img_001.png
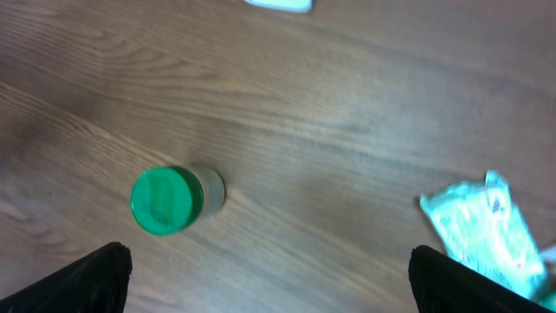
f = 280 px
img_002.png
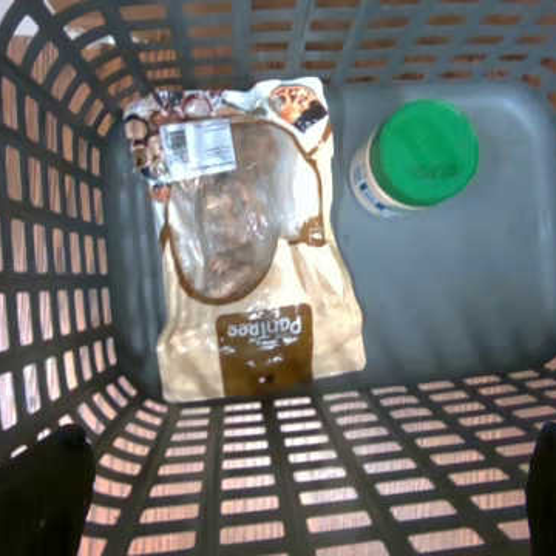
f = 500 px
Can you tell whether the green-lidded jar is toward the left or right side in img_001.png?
left
